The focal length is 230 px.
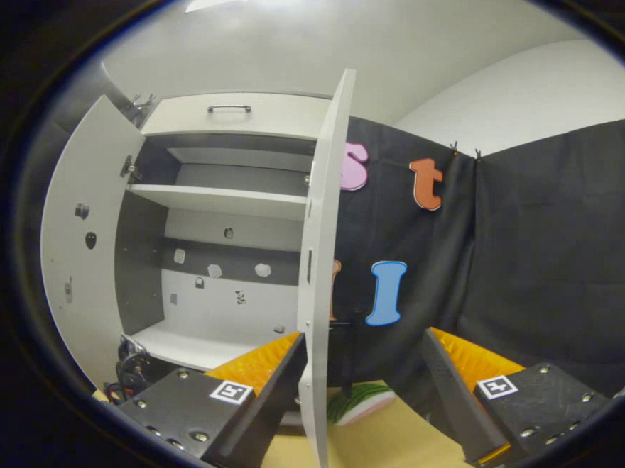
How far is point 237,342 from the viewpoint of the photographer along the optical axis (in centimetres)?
67.3

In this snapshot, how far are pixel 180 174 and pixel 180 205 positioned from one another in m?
0.165

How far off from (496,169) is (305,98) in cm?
91.1

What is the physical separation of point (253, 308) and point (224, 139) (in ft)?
1.849

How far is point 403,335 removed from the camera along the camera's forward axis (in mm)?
835

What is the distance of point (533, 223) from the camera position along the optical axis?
0.560 meters

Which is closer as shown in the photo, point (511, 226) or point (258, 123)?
point (258, 123)

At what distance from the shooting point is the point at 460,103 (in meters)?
1.214

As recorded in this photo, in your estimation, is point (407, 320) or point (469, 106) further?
point (469, 106)

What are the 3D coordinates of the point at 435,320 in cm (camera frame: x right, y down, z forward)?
(52.2, 43.8, 83.4)

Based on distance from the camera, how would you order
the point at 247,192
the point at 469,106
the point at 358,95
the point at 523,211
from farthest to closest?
the point at 358,95
the point at 469,106
the point at 523,211
the point at 247,192

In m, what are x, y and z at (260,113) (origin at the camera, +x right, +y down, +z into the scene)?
(-0.137, -0.316, 0.459)

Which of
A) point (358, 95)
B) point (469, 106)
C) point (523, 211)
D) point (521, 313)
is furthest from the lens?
point (358, 95)

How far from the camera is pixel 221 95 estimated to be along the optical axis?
0.454m

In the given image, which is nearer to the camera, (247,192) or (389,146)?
(247,192)

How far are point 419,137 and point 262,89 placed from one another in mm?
819

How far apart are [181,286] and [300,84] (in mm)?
2049

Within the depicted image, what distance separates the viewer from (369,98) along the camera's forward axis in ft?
6.026

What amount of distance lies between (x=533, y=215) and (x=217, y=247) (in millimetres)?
1155

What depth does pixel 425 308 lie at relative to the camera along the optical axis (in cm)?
83.0

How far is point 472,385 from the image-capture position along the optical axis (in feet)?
0.193

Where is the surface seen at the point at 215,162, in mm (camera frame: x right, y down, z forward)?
(-327, -261, 671)

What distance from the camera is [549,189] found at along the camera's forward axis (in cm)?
49.4
